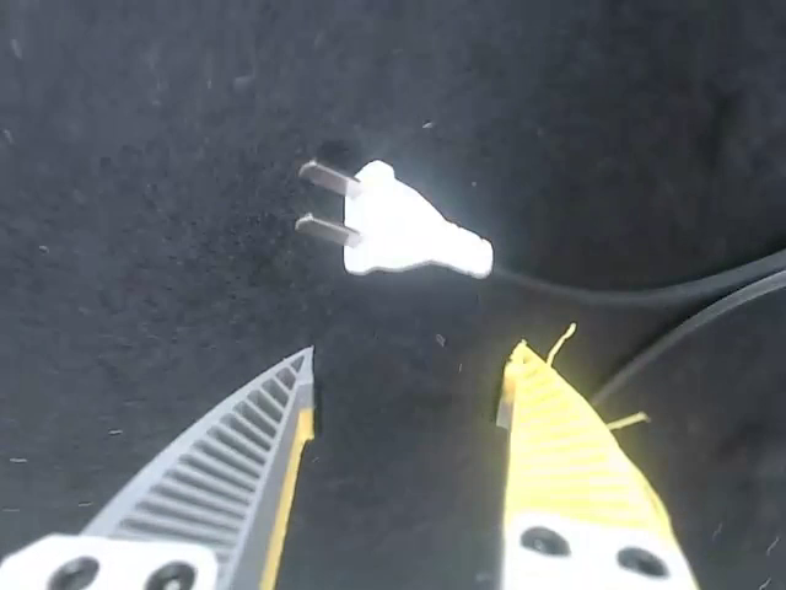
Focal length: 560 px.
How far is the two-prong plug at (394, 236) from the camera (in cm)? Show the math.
Physical size ≈ 2.3 cm
Endpoints: (394, 270), (396, 177)
Size in pixels = √((396 - 394)² + (270 - 177)²) = 93 px
Depth = focal length × physical size / size in pixels = 560 × 2.3 / 93 = 13.8 cm
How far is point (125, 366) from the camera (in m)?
0.160
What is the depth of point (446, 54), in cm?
11.9
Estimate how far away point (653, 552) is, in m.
0.072
